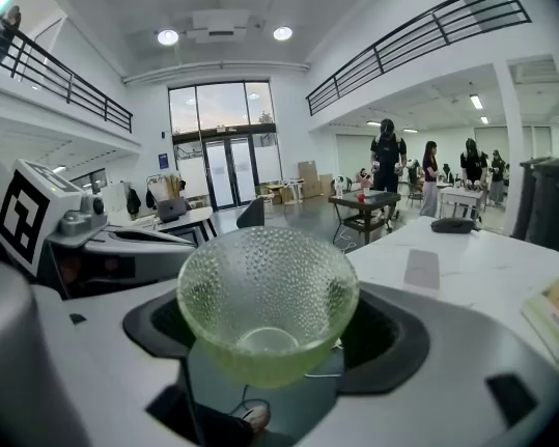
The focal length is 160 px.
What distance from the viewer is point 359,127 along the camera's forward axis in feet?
17.95

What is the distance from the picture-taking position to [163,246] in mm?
120

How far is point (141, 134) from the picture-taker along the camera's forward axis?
3.27 meters

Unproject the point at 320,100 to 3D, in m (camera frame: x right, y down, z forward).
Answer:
(1.429, -3.971, 4.135)

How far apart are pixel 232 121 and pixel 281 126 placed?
1670 millimetres

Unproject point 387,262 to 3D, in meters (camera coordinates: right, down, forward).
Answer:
(0.324, 0.125, 0.427)

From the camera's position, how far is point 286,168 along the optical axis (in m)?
5.18

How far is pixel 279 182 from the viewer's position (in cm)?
551.4

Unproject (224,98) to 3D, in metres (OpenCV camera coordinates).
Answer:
(-1.816, -4.187, 4.078)

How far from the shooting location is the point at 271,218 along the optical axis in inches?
149.40

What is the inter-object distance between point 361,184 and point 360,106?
3.66 metres

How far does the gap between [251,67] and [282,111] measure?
1.94 m

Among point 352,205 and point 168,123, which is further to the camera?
point 168,123

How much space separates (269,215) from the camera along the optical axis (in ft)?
13.20

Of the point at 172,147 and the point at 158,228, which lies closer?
the point at 158,228

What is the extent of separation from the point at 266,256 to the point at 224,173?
17.439 feet

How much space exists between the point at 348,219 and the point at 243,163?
418.9cm

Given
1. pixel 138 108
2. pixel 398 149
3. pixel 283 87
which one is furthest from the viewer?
pixel 283 87

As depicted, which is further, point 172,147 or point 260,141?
point 260,141

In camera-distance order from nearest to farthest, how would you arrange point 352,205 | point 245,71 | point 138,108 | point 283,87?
point 352,205 < point 138,108 < point 245,71 < point 283,87

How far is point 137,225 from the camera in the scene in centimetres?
109.1

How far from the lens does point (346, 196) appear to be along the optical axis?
1705 millimetres

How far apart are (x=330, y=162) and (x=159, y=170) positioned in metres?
5.98
